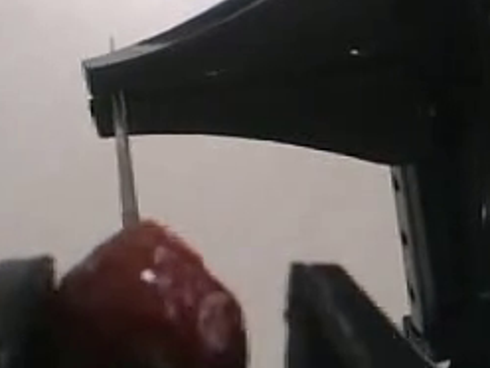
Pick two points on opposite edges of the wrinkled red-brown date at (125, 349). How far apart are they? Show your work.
Real span: about 2.2 cm
Edges: (51, 355), (246, 340)
Apparent span = sqrt((246 - 51)^2 + (355 - 340)^2) = 196 px
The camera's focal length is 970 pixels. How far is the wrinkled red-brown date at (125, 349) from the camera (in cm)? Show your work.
Distance from the camera = focal length * real span / apparent span = 970 * 2.2 / 196 = 10.9 cm
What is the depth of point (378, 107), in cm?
19.7
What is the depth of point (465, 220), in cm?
20.2
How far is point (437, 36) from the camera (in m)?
0.193
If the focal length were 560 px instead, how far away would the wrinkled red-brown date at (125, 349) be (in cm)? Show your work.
Distance from the camera = focal length * real span / apparent span = 560 * 2.2 / 196 = 6.3 cm
